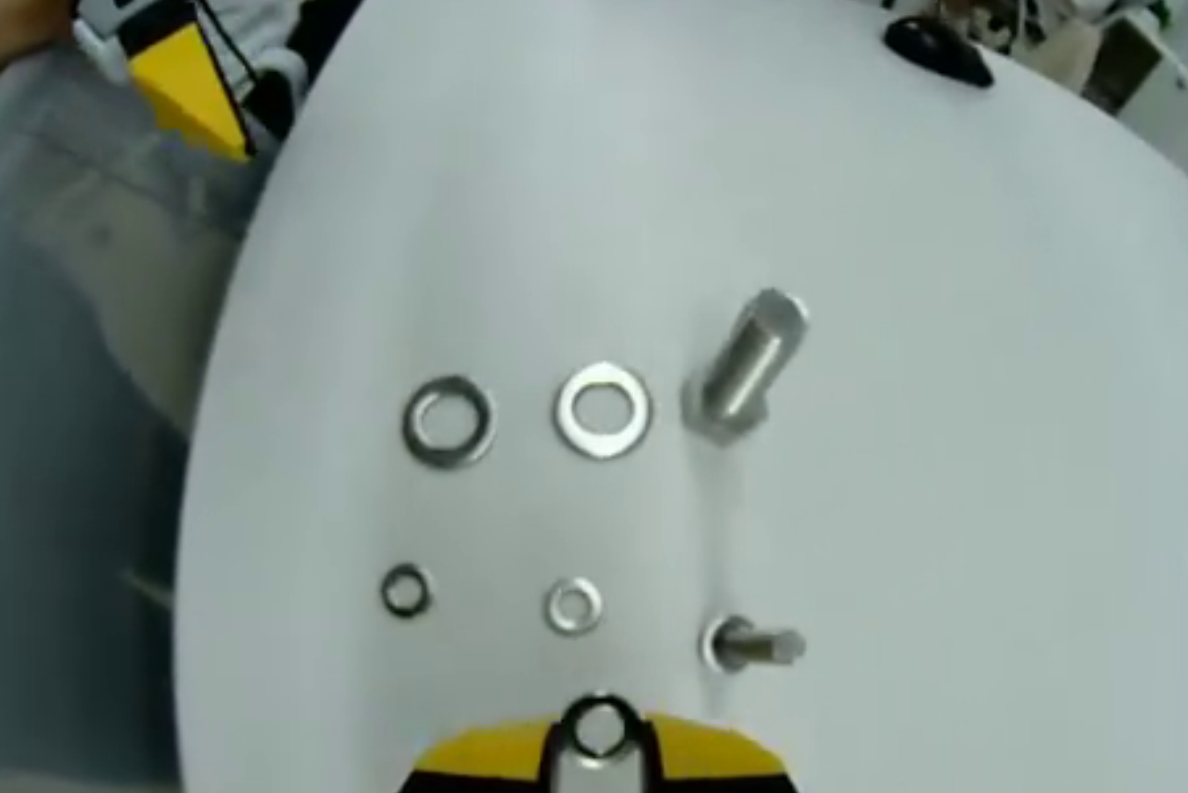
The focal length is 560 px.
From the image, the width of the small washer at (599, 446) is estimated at 1.4 inches.
